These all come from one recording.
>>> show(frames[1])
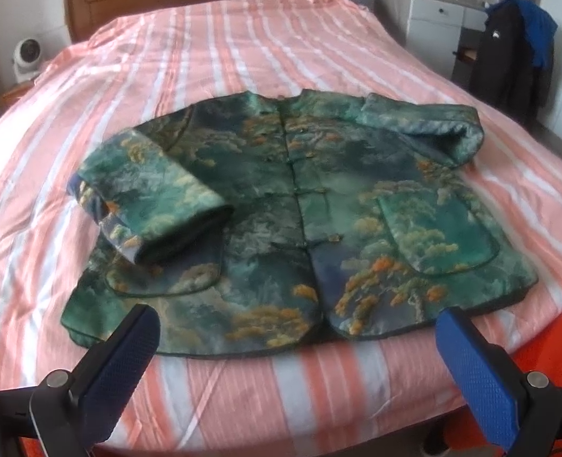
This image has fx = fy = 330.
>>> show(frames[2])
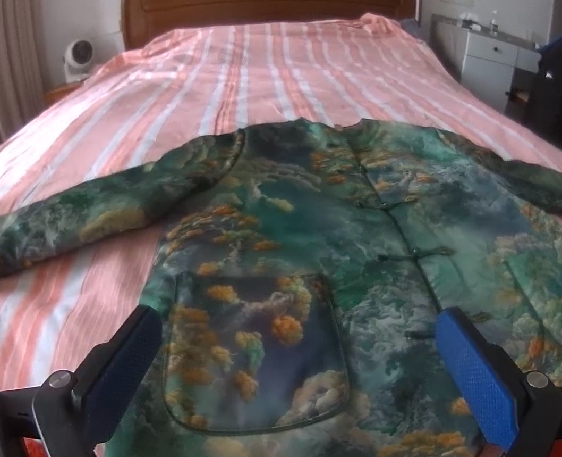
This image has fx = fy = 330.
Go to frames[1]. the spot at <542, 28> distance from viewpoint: 1198 millimetres.
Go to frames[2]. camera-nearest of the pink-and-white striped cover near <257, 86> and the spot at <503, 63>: The pink-and-white striped cover near <257, 86>.
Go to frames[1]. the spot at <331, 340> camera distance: 300 millimetres.
